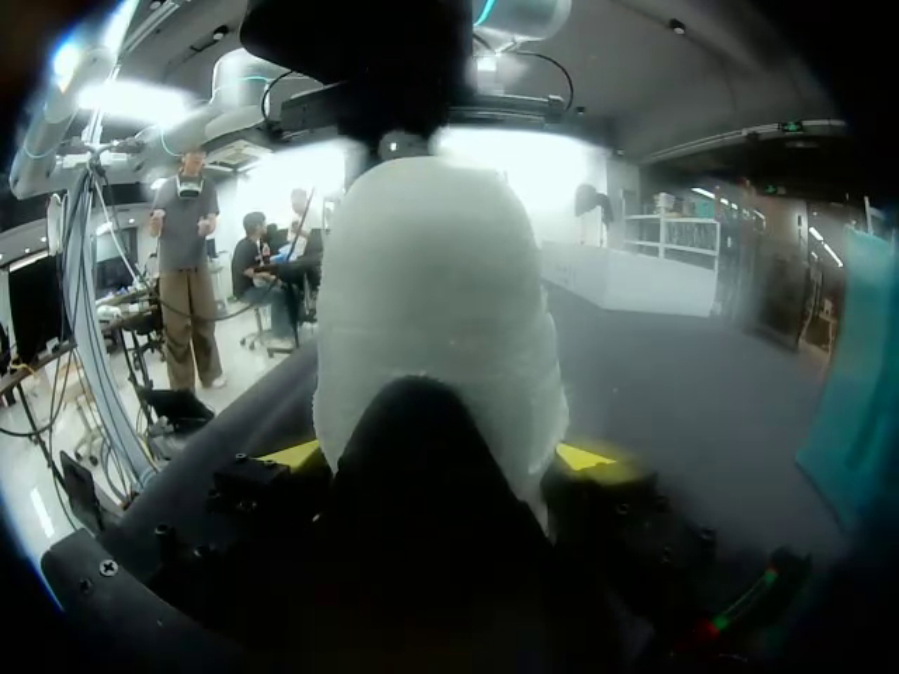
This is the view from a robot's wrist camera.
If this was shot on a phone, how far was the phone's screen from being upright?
19 deg
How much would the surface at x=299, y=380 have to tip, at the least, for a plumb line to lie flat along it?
90 deg
